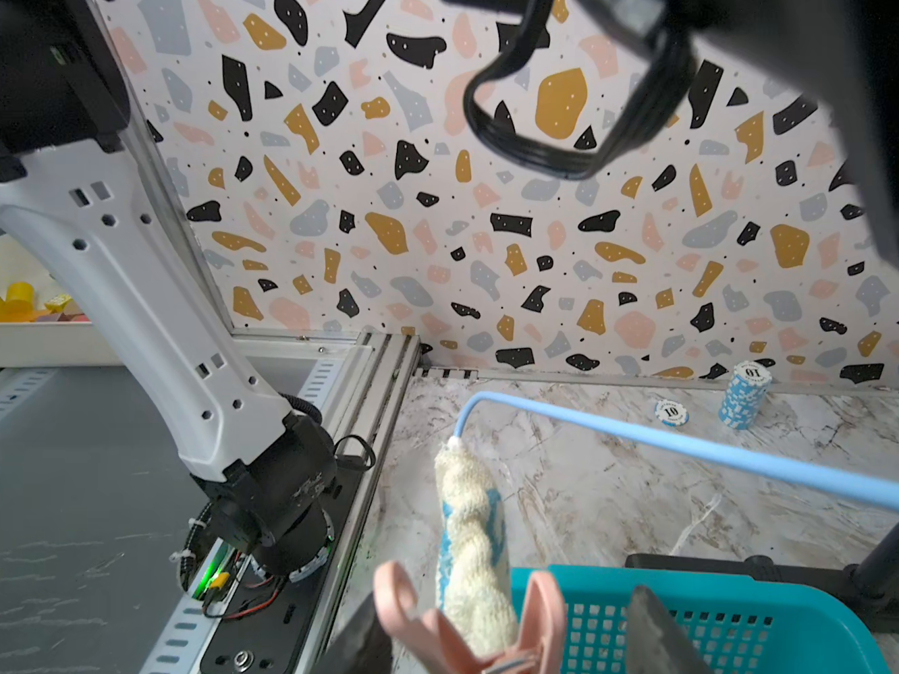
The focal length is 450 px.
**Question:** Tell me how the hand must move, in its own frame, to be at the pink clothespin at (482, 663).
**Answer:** The move is 0.007m to the left, 0.018m down and 0.000m forward.

